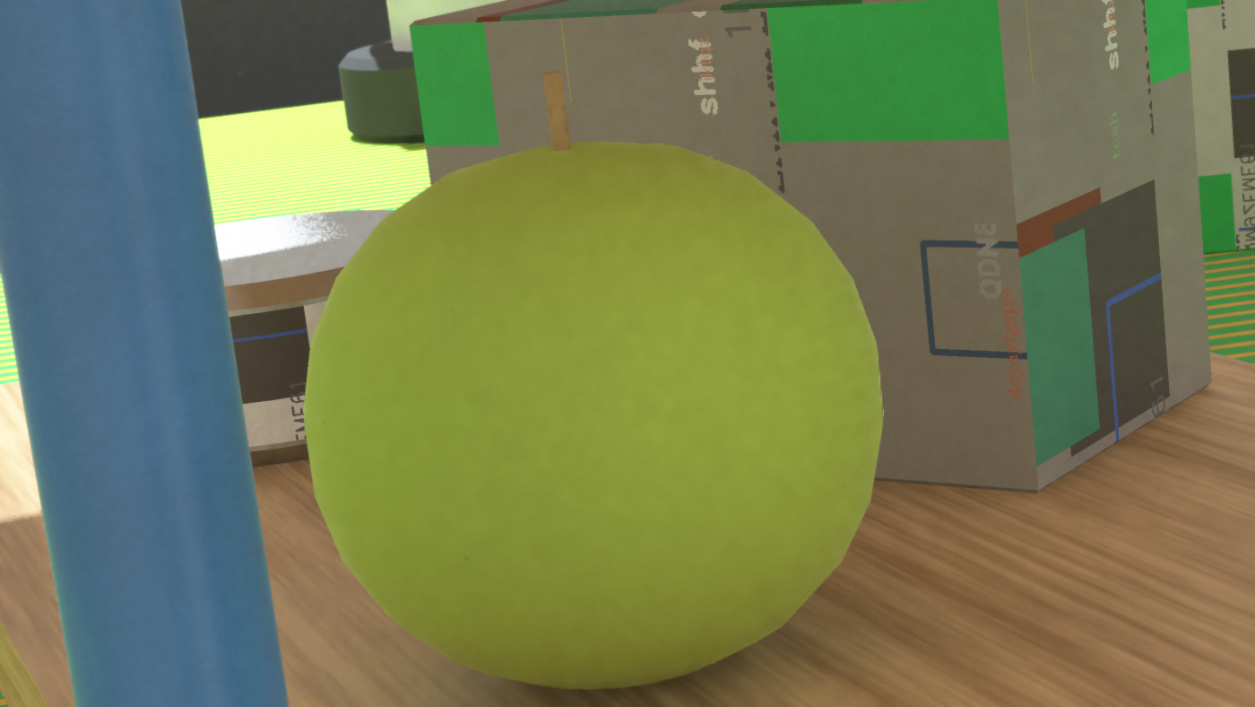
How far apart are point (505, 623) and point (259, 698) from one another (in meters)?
0.07

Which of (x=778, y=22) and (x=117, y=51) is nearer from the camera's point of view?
(x=117, y=51)

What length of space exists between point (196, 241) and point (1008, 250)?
189 mm

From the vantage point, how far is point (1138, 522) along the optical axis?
38.5 cm

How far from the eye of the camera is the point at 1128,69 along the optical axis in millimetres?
425

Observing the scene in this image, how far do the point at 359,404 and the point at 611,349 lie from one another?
1.36 inches

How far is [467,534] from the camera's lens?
31.1 cm

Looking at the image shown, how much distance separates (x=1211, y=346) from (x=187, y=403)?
0.36 metres

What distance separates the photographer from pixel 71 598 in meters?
0.24

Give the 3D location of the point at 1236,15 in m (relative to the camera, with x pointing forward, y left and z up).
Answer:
(0.635, -0.152, 0.084)

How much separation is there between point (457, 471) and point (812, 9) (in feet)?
0.43

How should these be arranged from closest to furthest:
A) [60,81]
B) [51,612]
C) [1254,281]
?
[60,81]
[51,612]
[1254,281]

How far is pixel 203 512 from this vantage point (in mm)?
239

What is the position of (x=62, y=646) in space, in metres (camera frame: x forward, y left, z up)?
(0.387, 0.086, -0.045)

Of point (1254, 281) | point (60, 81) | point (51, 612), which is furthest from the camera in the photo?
point (1254, 281)

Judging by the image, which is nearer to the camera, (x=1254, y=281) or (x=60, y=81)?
(x=60, y=81)

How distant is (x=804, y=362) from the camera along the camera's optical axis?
1.038 ft

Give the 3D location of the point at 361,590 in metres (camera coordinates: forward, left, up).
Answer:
(0.397, 0.041, -0.037)

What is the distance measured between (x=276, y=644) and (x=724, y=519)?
0.254ft

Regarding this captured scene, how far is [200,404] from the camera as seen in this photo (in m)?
0.24

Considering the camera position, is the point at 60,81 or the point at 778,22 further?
the point at 778,22

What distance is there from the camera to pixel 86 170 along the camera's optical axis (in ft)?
0.75

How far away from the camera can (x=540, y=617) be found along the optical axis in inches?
12.38
